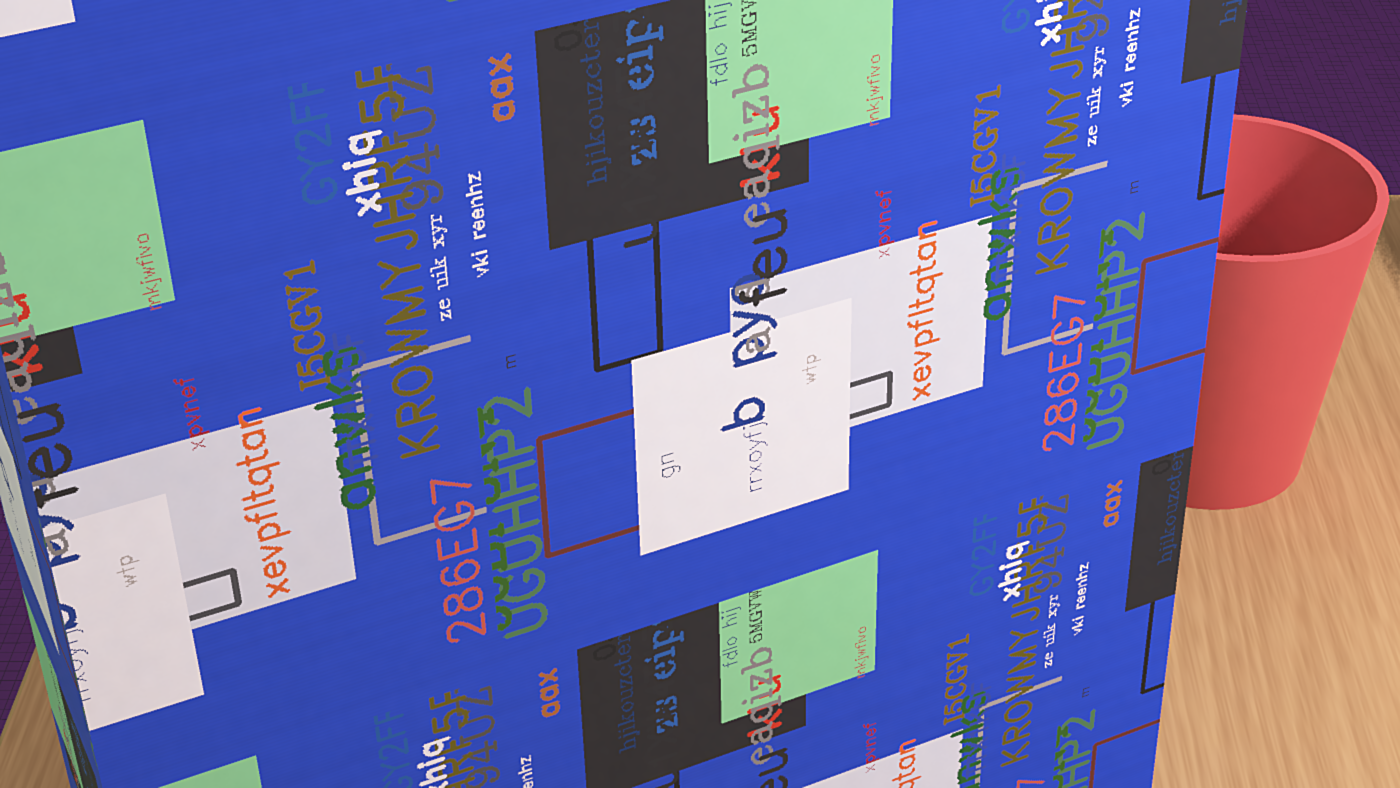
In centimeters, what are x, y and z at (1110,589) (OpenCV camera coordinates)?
(7.3, 3.5, 40.9)

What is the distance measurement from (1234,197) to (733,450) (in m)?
0.353

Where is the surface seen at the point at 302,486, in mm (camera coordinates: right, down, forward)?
(-55, 13, 319)

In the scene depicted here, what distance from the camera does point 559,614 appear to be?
35.3 cm

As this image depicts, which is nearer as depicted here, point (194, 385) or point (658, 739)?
point (194, 385)

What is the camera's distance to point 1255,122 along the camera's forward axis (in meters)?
0.653

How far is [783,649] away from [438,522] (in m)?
0.073

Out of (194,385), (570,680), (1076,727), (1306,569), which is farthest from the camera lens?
(1306,569)

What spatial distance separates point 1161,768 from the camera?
22.31 inches

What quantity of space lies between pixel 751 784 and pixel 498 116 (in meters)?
0.141

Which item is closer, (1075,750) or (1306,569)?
(1075,750)

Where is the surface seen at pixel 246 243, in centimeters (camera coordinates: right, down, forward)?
(-5.8, -1.9, 29.6)

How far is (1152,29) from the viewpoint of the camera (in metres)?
0.346

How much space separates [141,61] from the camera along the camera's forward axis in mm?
277

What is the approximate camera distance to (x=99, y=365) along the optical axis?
296 millimetres

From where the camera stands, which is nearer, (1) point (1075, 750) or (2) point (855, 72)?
(2) point (855, 72)

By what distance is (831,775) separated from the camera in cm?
40.1

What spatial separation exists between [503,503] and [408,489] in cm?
1.6

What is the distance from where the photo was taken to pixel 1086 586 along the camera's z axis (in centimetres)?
40.5

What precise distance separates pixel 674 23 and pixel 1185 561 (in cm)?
36.5

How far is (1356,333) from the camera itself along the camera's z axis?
0.724 metres

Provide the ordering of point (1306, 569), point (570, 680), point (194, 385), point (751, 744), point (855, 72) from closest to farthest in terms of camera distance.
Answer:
1. point (194, 385)
2. point (855, 72)
3. point (570, 680)
4. point (751, 744)
5. point (1306, 569)

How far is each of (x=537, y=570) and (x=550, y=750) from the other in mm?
37
